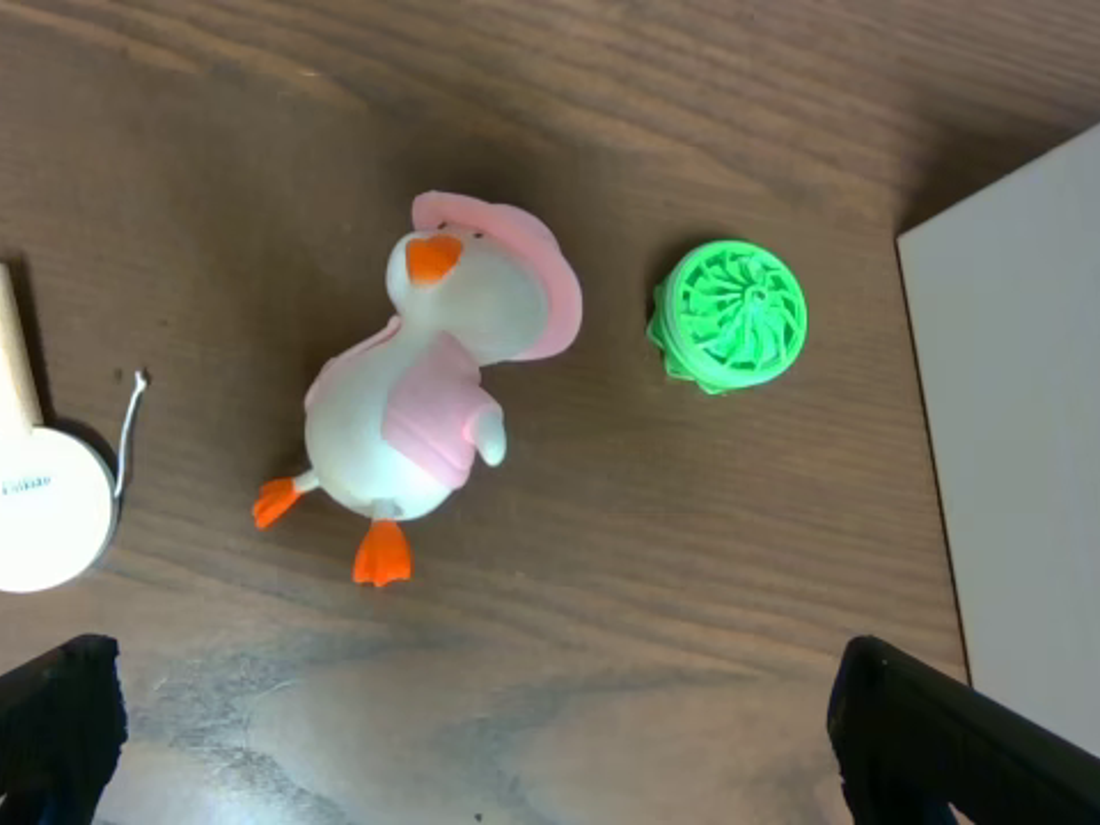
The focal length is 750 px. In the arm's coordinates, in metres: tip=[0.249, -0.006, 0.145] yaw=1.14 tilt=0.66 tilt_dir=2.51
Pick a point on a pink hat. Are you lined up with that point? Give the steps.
Pink hat: at (514, 228)
Where the gripper would land if lowered straight down: (390, 604)
Offset right in the image ≈ 0.032 m
Offset up in the image ≈ 0.113 m
Image right, in the arm's axes = (cos(yaw), sin(yaw)) = (cos(1.14), sin(1.14)) = (0.418, 0.909)
Image up, in the arm's axes = (-sin(yaw), cos(yaw)) = (-0.909, 0.418)
Move = offset right × image right + offset up × image up = 0.032 × (0.418, 0.909) + 0.113 × (-0.909, 0.418) = (-0.089, 0.076) m
Target = tip + move = (0.249, -0.006) + (-0.089, 0.076) = (0.160, 0.070) m
Distance to move = √((-0.089)² + 0.076²) = 0.117 m
Lined up (within 0.02 m)? 0.117 ≥ 0.02, so no
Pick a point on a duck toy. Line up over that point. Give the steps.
Duck toy: at (402, 425)
Where the gripper would land if lowered straight down: (390, 604)
Offset right in the image ≈ -0.001 m
Offset up in the image ≈ 0.051 m
Image right, in the arm's axes = (cos(yaw), sin(yaw)) = (cos(1.14), sin(1.14)) = (0.418, 0.909)
Image up, in the arm's axes = (-sin(yaw), cos(yaw)) = (-0.909, 0.418)
Move = offset right × image right + offset up × image up = -0.001 × (0.418, 0.909) + 0.051 × (-0.909, 0.418) = (-0.047, 0.020) m
Target = tip + move = (0.249, -0.006) + (-0.047, 0.020) = (0.202, 0.014) m
Distance to move = √((-0.047)² + 0.020²) = 0.051 m
Already lined up (within 0.02 m)? 0.051 ≥ 0.02, so no
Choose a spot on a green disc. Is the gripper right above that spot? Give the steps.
Green disc: at (727, 328)
Where the gripper would land if lowered straight down: (390, 604)
Offset right in the image ≈ 0.110 m
Offset up in the image ≈ 0.093 m
Image right, in the arm's axes = (cos(yaw), sin(yaw)) = (cos(1.14), sin(1.14)) = (0.418, 0.909)
Image up, in the arm's axes = (-sin(yaw), cos(yaw)) = (-0.909, 0.418)
Move = offset right × image right + offset up × image up = 0.110 × (0.418, 0.909) + 0.093 × (-0.909, 0.418) = (-0.039, 0.139) m
Target = tip + move = (0.249, -0.006) + (-0.039, 0.139) = (0.210, 0.133) m
Distance to move = √((-0.039)² + 0.139²) = 0.144 m
Lined up (within 0.02 m)? 0.144 ≥ 0.02, so no
